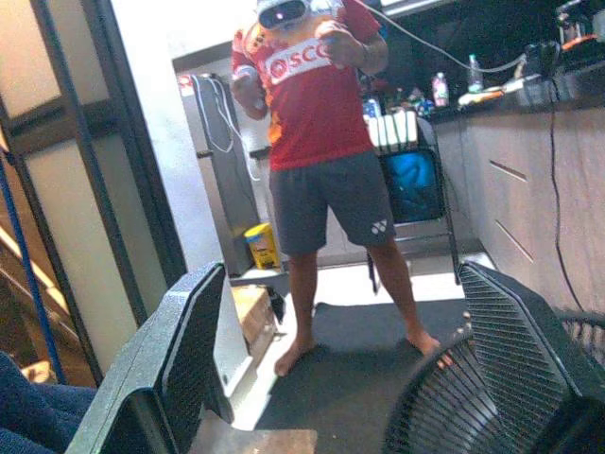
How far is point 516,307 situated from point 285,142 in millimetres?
1178

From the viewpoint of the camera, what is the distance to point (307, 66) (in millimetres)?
1132

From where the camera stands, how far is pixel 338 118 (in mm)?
1170

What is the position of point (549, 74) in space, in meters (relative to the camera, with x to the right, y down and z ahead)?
(0.506, -0.305, 0.778)

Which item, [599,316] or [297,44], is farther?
[297,44]

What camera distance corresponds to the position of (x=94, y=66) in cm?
96.6

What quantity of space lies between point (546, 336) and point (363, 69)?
1191mm

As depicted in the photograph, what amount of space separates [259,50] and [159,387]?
4.069 feet

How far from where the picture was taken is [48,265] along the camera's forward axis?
47.63 inches

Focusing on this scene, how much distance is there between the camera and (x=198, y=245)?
3.843 feet

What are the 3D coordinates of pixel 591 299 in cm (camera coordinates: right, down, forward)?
(58.2, 15.3, 76.7)

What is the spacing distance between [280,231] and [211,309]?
1220 mm

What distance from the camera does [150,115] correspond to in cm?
105.0

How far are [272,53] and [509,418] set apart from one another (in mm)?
1214

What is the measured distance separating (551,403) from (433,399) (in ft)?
1.06

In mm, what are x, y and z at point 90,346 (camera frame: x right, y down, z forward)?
(-612, 355, 1098)

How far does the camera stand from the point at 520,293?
0.282 feet

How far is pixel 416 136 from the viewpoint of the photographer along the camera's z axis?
1858mm

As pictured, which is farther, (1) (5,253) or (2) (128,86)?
(1) (5,253)

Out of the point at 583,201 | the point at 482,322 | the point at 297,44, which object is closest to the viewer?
the point at 482,322

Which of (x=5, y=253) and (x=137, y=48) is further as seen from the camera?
(x=5, y=253)

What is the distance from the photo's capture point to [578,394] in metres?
0.07

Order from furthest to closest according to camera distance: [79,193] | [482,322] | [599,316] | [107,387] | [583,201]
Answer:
[79,193]
[583,201]
[599,316]
[482,322]
[107,387]
